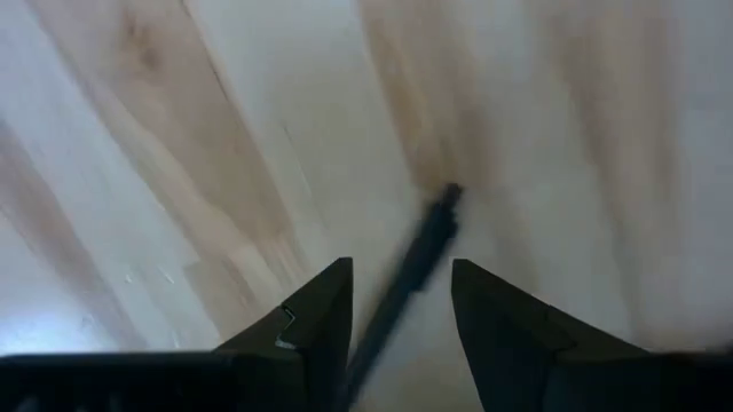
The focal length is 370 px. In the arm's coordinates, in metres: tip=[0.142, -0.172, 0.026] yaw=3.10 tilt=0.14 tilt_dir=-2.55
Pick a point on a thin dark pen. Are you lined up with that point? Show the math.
Thin dark pen: at (415, 266)
Where the gripper would land: (387, 238)
Gap right in the picture ≈ 0.011 m
Gap up in the picture ≈ -0.012 m
Picture right, in the arm's axes = (cos(yaw), sin(yaw)) = (cos(3.10), sin(3.10)) = (-0.999, 0.042)
Picture up, in the arm's axes = (-sin(yaw), cos(yaw)) = (-0.042, -0.999)
Move = gap right * picture right + gap up * picture up = 0.011 * (-0.999, 0.042) + (-0.012) * (-0.042, -0.999) = (-0.010, 0.012) m
Goal = tip + move = (0.142, -0.172) + (-0.010, 0.012) = (0.132, -0.160) m
Length of the move = sqrt((-0.010)^2 + 0.012^2) = 0.016 m
Lined up (within 0.02 m)? 0.016 < 0.02, so yes
